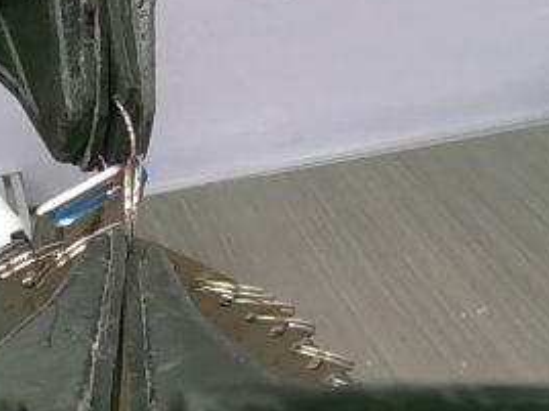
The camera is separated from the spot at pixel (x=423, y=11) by 91.1 centimetres.
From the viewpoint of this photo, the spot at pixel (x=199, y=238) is 77.0 centimetres away.
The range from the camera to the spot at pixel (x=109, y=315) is 10.2 centimetres.
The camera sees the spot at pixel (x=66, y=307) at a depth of 10.4 centimetres.
